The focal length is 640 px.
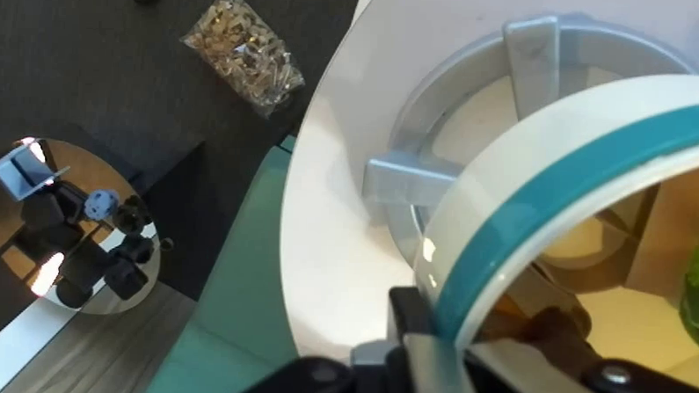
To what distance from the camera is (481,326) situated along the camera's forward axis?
13.7cm

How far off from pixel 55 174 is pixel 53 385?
0.521 m

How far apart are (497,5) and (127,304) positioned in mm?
1487

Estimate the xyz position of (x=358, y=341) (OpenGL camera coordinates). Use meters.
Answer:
(0.004, -0.075, -0.330)

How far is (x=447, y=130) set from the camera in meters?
0.265

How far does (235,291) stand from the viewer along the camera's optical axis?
1.322 m

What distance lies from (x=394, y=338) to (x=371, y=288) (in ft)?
0.520

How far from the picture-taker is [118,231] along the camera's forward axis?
4.761ft

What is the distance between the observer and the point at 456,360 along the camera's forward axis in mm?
124

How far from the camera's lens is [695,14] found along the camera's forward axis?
0.767ft

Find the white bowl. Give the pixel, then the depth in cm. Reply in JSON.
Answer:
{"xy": [562, 168], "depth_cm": 13.5}

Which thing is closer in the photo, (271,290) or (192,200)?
(271,290)

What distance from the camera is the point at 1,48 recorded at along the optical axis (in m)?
1.693

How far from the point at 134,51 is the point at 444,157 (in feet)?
4.908

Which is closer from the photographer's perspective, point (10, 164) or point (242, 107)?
point (10, 164)

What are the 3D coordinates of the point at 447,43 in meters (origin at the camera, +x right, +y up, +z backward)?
(0.037, 0.058, -0.255)

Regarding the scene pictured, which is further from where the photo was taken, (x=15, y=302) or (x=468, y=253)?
(x=15, y=302)

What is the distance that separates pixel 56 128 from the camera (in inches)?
69.39
